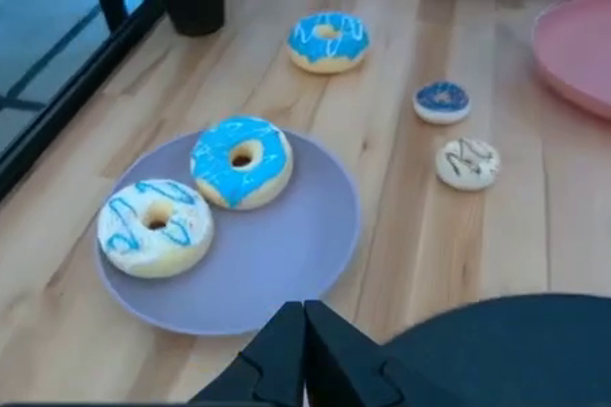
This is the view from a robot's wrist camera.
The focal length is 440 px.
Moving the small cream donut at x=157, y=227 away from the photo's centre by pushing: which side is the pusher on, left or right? right
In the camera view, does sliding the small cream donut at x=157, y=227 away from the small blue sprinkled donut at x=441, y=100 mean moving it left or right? left
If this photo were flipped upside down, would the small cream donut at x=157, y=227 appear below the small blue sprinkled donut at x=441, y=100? no
